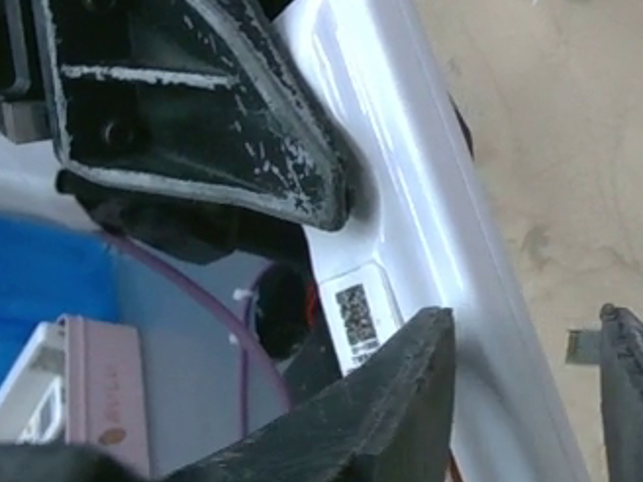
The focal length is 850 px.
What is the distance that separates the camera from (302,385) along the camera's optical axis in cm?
51.6

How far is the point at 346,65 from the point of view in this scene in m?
0.157

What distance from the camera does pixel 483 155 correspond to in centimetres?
42.4

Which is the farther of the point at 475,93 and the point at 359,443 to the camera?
the point at 475,93

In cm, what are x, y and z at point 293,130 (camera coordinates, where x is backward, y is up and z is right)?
(-15.6, 2.0, -0.4)

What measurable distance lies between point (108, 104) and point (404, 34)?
0.253ft

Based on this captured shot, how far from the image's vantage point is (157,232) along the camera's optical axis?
1.500 ft

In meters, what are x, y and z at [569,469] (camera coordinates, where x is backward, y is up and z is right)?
(-0.148, -0.041, 0.043)

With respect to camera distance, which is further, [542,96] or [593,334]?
[542,96]

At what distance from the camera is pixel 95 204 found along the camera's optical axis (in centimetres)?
44.8

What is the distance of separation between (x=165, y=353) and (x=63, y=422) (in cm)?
8.1

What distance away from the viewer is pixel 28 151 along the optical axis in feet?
1.464

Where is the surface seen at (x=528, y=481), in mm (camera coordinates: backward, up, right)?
(-146, -42, 36)

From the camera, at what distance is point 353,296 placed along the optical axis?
0.165m

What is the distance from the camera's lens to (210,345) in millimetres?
639

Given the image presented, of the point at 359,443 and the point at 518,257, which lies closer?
the point at 359,443

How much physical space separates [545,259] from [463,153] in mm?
226

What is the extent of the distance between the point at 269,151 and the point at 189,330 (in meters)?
0.530

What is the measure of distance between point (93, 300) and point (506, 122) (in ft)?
1.643

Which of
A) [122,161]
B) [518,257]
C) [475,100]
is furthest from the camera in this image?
[475,100]

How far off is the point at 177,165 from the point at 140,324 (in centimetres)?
59.4

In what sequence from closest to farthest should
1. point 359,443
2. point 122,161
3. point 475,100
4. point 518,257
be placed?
point 359,443, point 122,161, point 518,257, point 475,100

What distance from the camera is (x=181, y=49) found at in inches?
7.30
